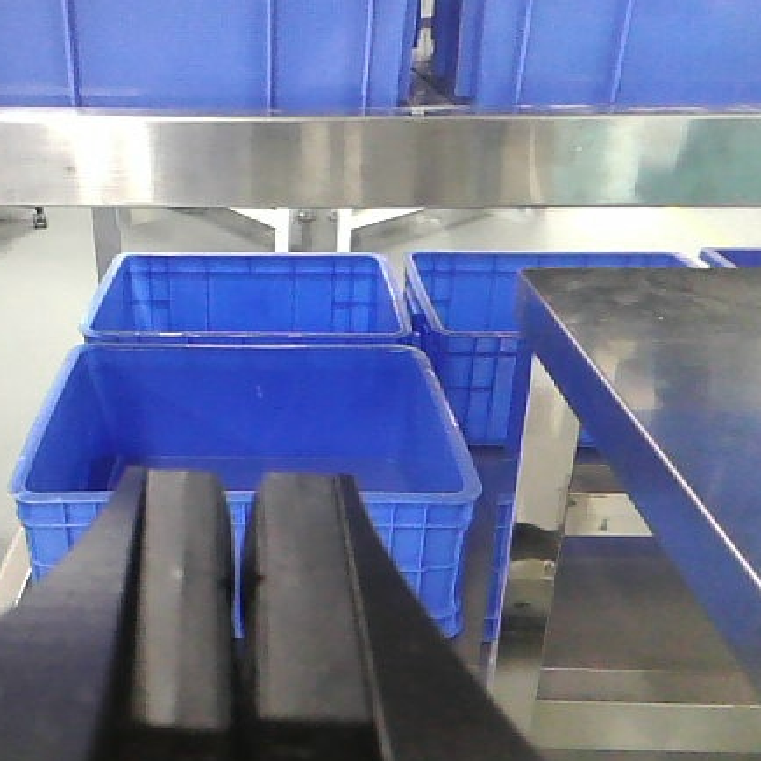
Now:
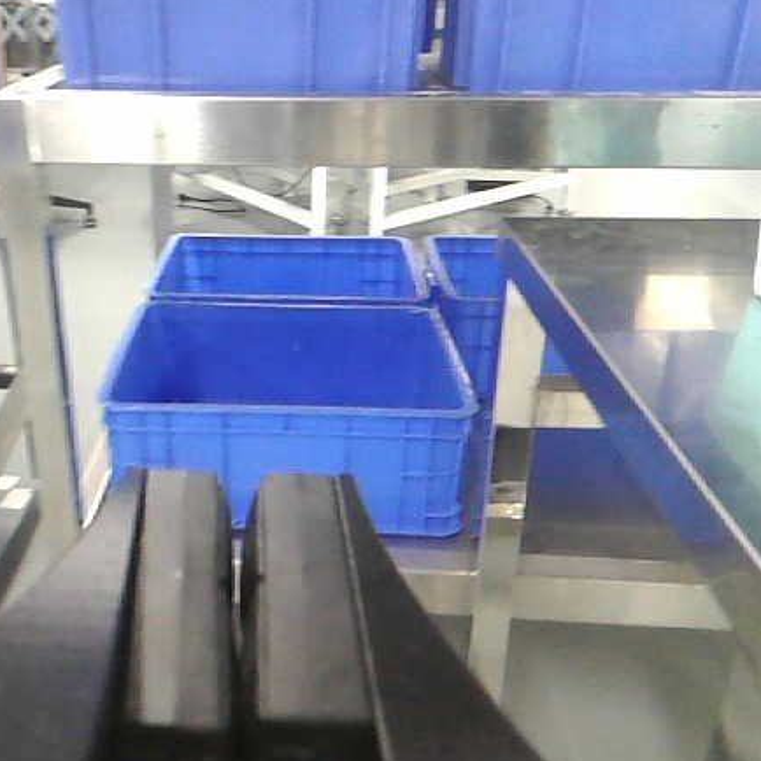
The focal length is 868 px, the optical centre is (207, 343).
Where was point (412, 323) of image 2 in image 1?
[394, 364]
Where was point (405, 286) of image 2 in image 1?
[384, 311]
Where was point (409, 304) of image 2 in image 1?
[390, 341]
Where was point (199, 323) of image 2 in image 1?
[144, 368]
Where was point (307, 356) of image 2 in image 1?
[273, 404]
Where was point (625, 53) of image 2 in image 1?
[677, 55]
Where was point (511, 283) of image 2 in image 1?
[535, 357]
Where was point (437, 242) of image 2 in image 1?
[417, 258]
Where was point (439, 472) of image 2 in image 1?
[435, 567]
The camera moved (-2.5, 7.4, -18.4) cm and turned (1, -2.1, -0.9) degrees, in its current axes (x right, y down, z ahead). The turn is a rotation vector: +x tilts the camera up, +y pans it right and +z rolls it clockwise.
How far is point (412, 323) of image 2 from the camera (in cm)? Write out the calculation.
Match in image 1: (394, 364)
Lens distortion: small
Corrected for the turn = (394, 364) rotated by (-1, 2.1, 0.9) degrees = (427, 383)
Shift in y = 383 - 323 = 60 px
Pixels from centre = 383 - 343 = 40 px
Depth = (focal length * move down - pixels from centre * move ahead) / shift = (868 * 7.4 - 40 * (-18.4)) / 60 = (6423.2 - (-736)) / 60 = 7159.2 / 60 = 119.3 cm
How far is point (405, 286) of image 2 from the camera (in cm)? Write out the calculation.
Match in image 1: (384, 311)
Lens distortion: small
Corrected for the turn = (384, 311) rotated by (-1, 2.1, 0.9) degrees = (418, 329)
Shift in y = 329 - 286 = 43 px
Pixels from centre = 329 - 343 = -14 px
Depth = (focal length * move down - pixels from centre * move ahead) / shift = (868 * 7.4 - (-14) * (-18.4)) / 43 = (6423.2 - 257.6) / 43 = 6165.6 / 43 = 143.4 cm
